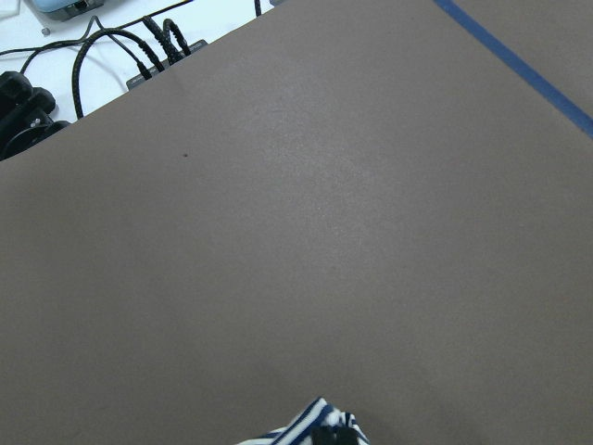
Estimate the camera's range to the spot at column 83, row 258.
a. 4 in b. 18 in c. 6 in d. 10 in
d
Estimate the camera's range to the spot at column 430, row 201.
a. 28 in b. 6 in c. 17 in d. 10 in
d
Estimate the camera's range to the spot at column 523, row 69.
a. 11 in b. 24 in
a
Estimate the camera's range to the spot at column 453, row 95.
a. 11 in b. 3 in c. 5 in
a
Estimate the camera's range to the spot at column 515, row 37.
a. 11 in b. 6 in
a
